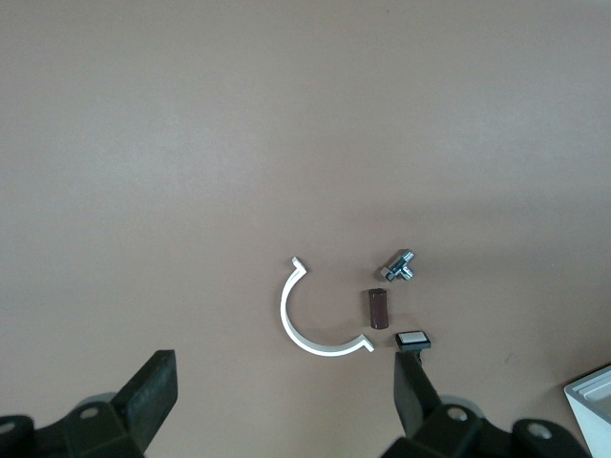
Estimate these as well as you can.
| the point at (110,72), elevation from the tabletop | 0 millimetres. |
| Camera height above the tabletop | 589 millimetres. |
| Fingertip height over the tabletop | 435 millimetres. |
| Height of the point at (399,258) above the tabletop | 18 millimetres. |
